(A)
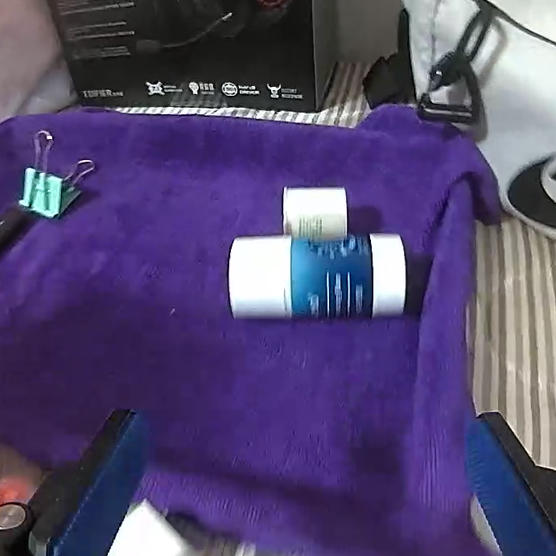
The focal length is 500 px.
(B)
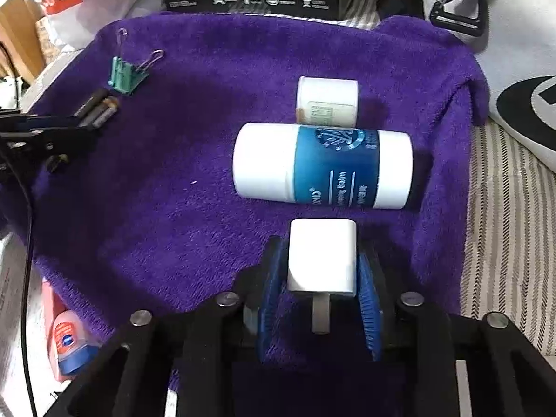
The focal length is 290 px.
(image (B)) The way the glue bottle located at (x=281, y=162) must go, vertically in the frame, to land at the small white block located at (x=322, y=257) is down.
